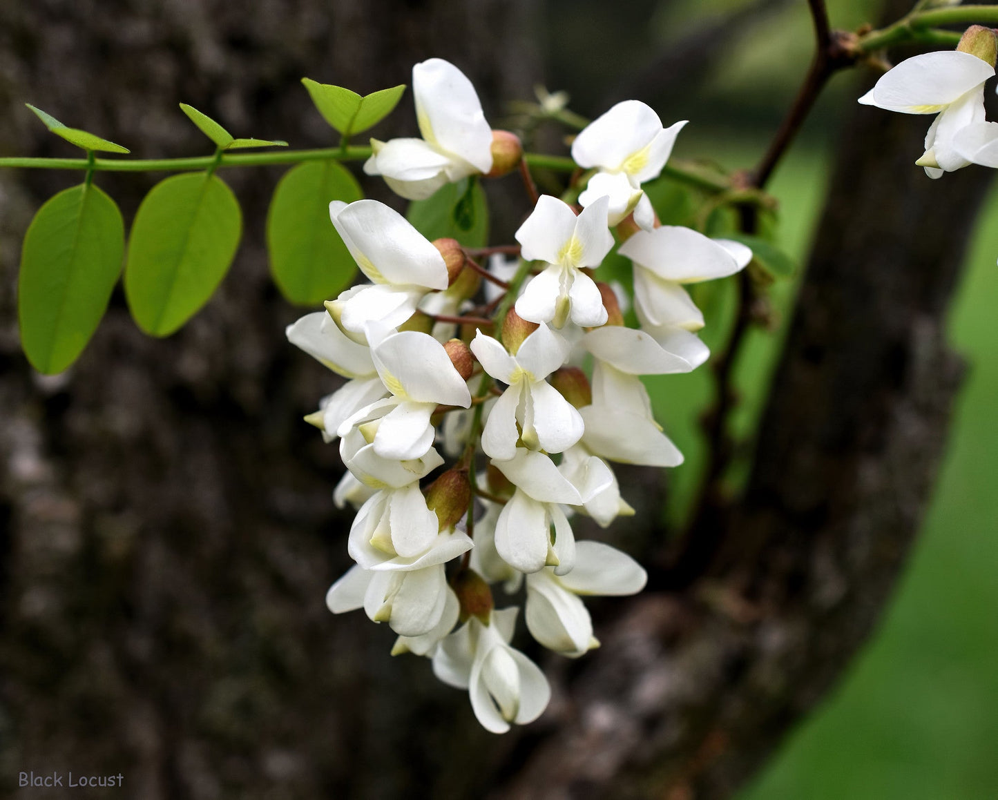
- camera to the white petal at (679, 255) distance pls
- Its depth is about 18.3 centimeters.
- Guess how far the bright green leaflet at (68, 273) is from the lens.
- It's 20.5 centimeters away.
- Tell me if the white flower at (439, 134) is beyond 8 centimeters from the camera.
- Yes
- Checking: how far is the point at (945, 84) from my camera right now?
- Approximately 16.7 centimeters.
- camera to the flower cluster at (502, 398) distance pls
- It's 16.7 centimeters away.
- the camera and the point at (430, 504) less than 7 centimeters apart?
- No
